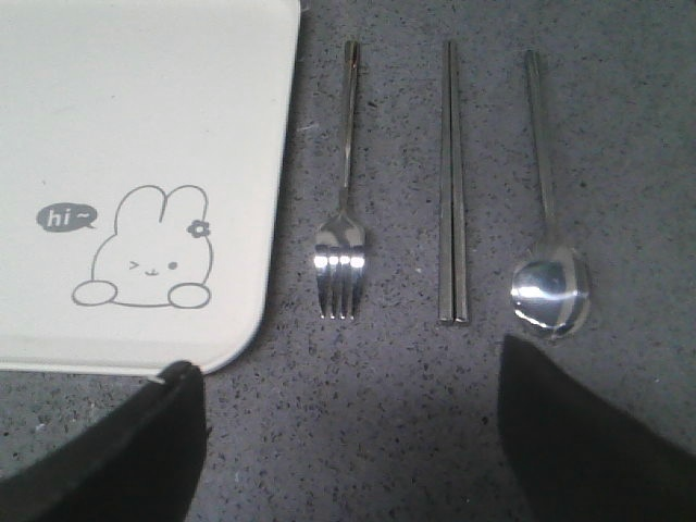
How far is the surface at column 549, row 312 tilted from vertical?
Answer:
87 deg
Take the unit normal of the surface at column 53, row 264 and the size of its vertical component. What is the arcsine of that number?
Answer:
90 deg
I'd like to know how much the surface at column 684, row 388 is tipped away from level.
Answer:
0 deg
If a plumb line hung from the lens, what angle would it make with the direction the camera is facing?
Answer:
26 deg
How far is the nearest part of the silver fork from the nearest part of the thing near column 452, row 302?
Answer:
1.5 inches
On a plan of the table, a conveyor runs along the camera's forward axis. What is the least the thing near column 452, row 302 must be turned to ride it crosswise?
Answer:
85 deg
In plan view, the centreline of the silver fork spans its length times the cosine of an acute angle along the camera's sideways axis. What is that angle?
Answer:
89 deg
